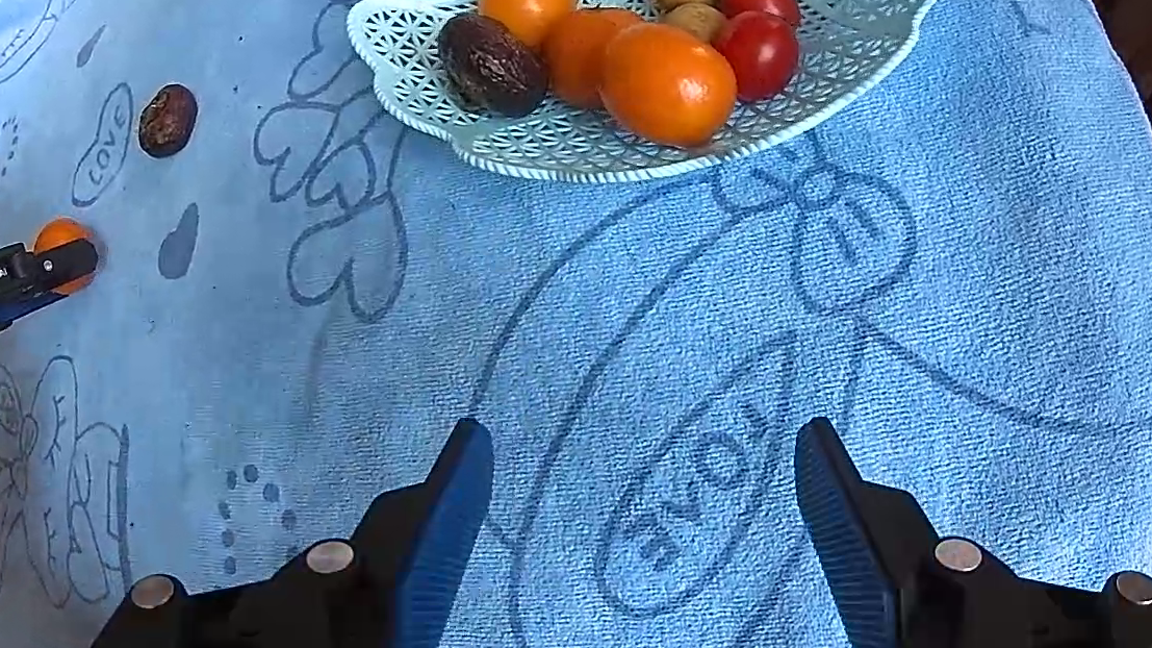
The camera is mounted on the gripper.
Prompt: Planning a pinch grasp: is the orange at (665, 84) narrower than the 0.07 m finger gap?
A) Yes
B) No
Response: A)

